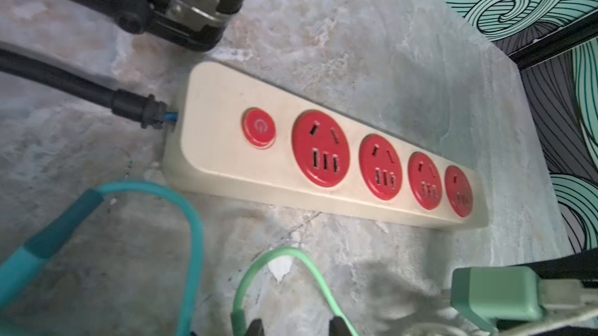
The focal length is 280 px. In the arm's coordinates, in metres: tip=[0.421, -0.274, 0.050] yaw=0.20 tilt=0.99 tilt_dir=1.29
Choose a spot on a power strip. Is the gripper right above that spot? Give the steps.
Power strip: pixel (320, 148)
Where the gripper would land: (245, 315)
Offset right in the image ~ 0.021 m
Offset up in the image ~ 0.071 m
Image right, in the arm's axes = (cos(yaw), sin(yaw)) = (cos(0.20), sin(0.20)) = (0.980, 0.199)
Image up, in the arm's axes = (-sin(yaw), cos(yaw)) = (-0.199, 0.980)
Move = offset right * image right + offset up * image up = 0.021 * (0.980, 0.199) + 0.071 * (-0.199, 0.980) = (0.006, 0.074) m
Target = tip + move = (0.421, -0.274) + (0.006, 0.074) = (0.427, -0.200) m
Distance to move = sqrt(0.006**2 + 0.074**2) = 0.074 m
Lined up (within 0.02 m)? 0.074 >= 0.02, so no
